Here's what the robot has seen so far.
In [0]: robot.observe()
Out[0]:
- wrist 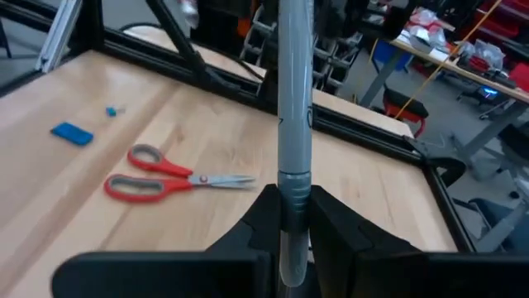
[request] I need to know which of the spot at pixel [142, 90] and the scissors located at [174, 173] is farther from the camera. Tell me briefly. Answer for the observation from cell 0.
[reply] the spot at pixel [142, 90]
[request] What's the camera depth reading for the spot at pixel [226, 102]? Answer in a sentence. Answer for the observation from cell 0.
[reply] It's roughly 51.7 cm from the lens.
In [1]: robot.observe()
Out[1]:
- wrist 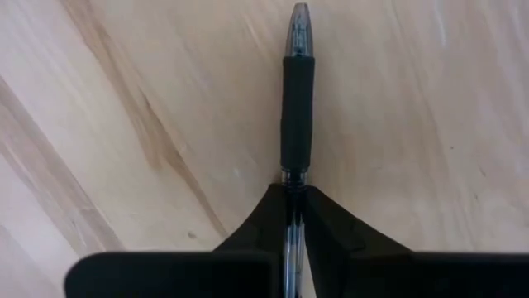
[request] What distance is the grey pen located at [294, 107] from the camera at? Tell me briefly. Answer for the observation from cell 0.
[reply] About 9.0 cm from the camera.
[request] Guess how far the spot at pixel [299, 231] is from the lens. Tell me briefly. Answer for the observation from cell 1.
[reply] About 7.9 cm from the camera.
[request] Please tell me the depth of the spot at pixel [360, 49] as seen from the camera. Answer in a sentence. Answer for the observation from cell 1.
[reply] That's 6.2 cm.
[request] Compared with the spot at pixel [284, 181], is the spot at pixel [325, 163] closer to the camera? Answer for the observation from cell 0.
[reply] nope
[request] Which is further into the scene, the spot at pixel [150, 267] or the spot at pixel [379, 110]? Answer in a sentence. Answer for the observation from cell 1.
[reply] It would be the spot at pixel [379, 110].
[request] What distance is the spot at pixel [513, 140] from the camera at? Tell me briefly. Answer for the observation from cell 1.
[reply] Estimated at 6.9 cm.
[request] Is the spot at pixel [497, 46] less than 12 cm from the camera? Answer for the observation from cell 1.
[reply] yep
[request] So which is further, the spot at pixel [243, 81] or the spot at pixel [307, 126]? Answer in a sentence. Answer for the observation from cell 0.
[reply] The more distant is the spot at pixel [243, 81].
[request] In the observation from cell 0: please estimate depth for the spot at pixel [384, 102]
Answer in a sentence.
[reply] It's 228.3 cm away.
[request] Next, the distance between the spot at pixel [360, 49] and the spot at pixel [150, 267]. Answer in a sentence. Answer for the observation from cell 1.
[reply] It comes to 6.0 cm.
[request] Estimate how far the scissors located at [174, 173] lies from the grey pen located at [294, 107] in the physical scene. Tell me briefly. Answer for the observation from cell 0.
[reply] Approximately 29.7 cm.
